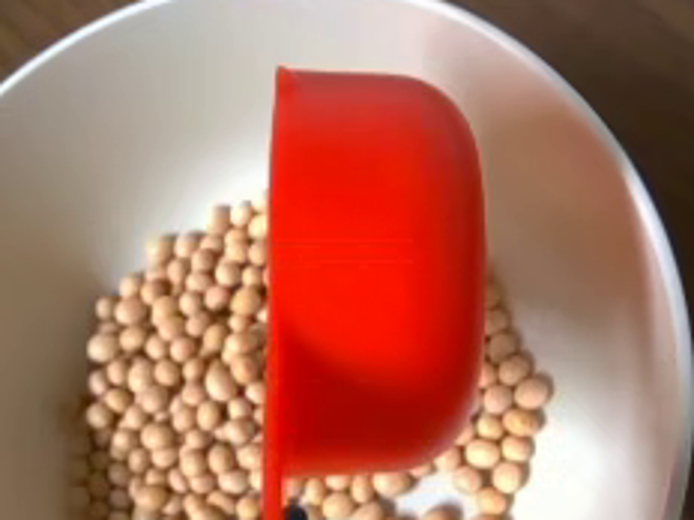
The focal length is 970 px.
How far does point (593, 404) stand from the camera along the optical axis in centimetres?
19.8

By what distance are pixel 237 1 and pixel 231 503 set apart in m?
0.11

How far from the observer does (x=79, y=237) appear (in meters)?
0.23

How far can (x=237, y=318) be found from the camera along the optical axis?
0.782 feet

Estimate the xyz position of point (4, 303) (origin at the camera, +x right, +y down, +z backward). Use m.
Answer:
(-0.081, 0.010, -0.224)

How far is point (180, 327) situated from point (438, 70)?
91mm

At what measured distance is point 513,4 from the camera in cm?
30.1

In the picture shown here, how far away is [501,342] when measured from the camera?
22.2cm

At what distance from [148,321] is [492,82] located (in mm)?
109

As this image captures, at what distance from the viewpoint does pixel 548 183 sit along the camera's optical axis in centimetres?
19.0

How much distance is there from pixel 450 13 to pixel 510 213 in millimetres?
45

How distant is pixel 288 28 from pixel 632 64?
0.12 m

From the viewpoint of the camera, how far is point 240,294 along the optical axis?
23.8cm

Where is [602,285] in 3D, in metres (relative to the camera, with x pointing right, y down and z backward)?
(0.047, 0.005, -0.186)

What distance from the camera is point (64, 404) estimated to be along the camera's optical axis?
238 mm

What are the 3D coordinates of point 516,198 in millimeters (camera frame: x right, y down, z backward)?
(34, -12, -202)

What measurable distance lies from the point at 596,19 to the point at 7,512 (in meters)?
0.21

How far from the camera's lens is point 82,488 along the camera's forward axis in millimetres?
234
